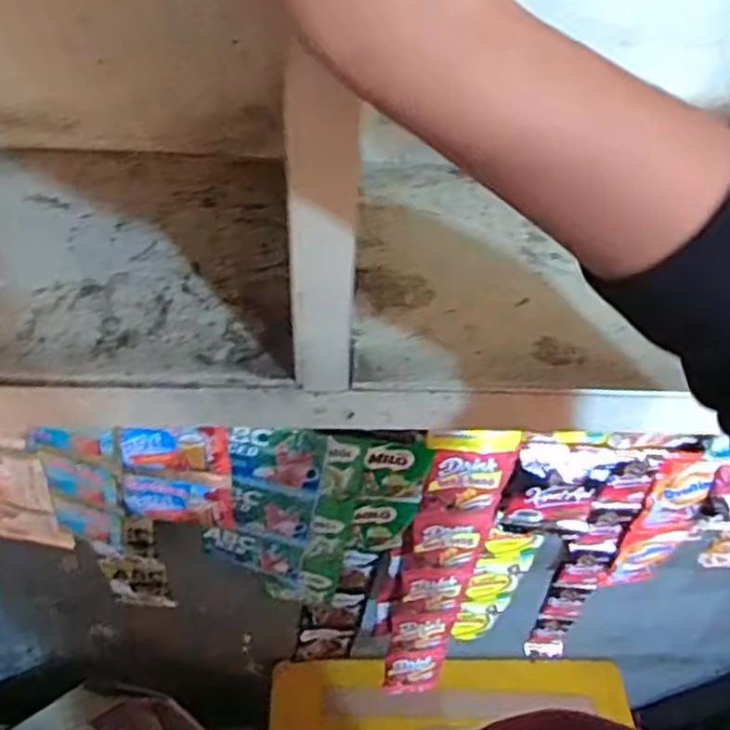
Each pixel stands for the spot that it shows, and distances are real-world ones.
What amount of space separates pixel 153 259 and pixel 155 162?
12.5 cm

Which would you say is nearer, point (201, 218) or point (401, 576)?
point (201, 218)

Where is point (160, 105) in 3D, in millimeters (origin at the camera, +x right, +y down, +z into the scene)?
(-164, -207, 585)

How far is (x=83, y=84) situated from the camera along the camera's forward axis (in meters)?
0.57

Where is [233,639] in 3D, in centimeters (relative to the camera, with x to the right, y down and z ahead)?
(-26.1, 54.6, 145.8)

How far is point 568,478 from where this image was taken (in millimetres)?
728

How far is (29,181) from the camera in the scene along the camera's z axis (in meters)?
0.58

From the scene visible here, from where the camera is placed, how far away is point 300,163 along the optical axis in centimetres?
32.8

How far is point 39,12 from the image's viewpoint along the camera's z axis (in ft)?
1.75

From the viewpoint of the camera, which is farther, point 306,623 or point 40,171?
point 306,623

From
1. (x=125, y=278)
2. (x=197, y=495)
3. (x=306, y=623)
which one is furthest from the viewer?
(x=306, y=623)

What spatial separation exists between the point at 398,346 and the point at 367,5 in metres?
0.28

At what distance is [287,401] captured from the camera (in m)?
0.46

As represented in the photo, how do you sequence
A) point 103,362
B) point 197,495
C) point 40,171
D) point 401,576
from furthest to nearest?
point 401,576 → point 197,495 → point 40,171 → point 103,362

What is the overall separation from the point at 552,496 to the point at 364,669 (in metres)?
0.91

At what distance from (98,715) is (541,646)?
3.327 feet

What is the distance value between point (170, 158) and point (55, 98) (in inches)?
3.76

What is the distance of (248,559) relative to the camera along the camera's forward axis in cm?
83.0

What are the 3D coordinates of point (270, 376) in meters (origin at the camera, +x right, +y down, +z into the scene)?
(-0.058, 0.007, 0.451)

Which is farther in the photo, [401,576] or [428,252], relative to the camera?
[401,576]

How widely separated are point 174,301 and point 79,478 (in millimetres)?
328

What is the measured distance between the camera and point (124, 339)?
0.47 meters

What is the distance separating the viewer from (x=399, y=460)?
721 mm
